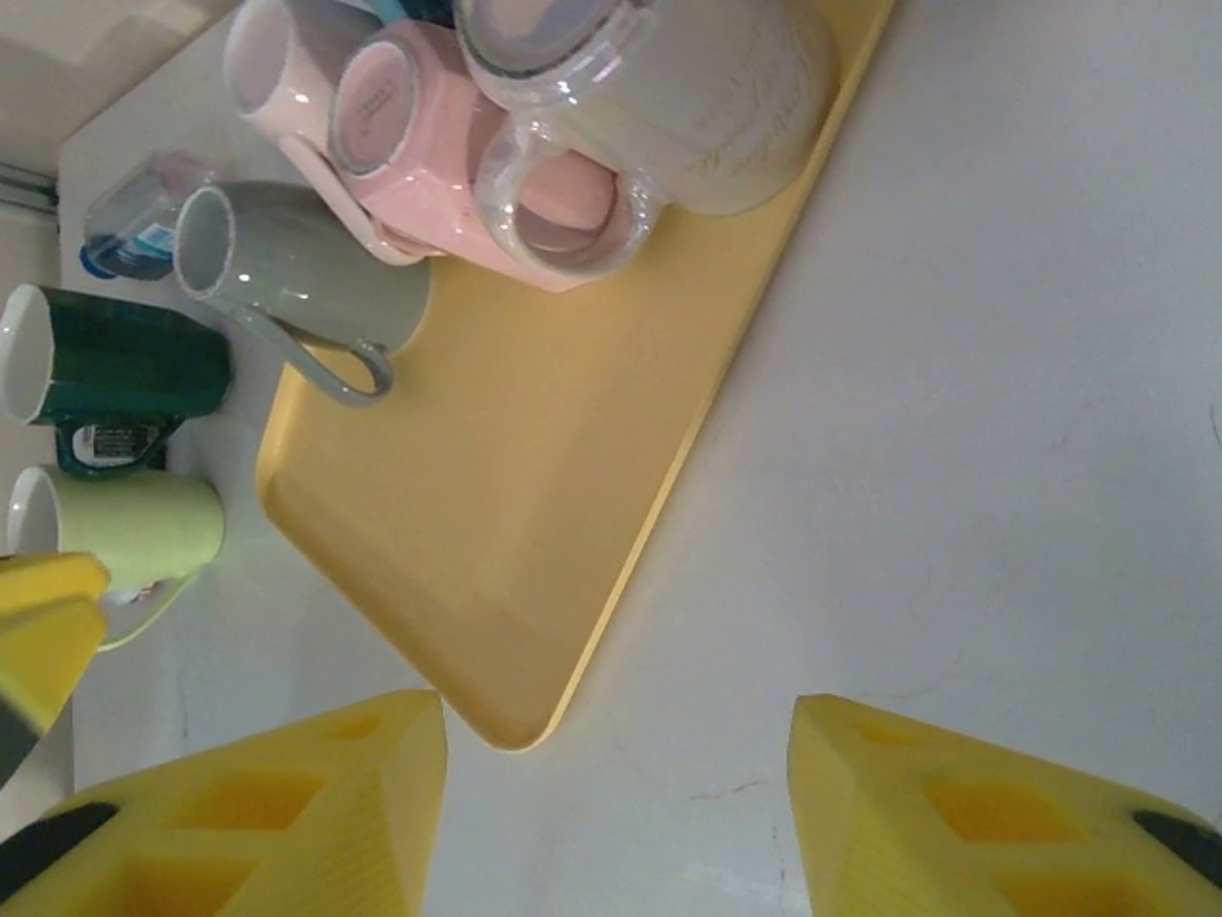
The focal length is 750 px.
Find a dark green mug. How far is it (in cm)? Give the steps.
Position in the image: (105, 363)
Endpoints: (93, 477), (124, 300)
Size in pixels = √((124 - 93)² + (477 - 300)²) = 180 px
Physical size ≈ 11.0 cm
Depth = focal length × physical size / size in pixels = 750 × 11.0 / 180 = 45.8 cm
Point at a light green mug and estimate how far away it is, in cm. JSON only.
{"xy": [119, 526], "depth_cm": 45.4}
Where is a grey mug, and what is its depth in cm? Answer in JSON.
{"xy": [306, 268], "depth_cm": 34.7}
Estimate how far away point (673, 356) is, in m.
0.316
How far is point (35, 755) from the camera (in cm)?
69.6
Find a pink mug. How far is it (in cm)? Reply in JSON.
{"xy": [405, 119], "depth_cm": 24.8}
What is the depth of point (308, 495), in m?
0.459
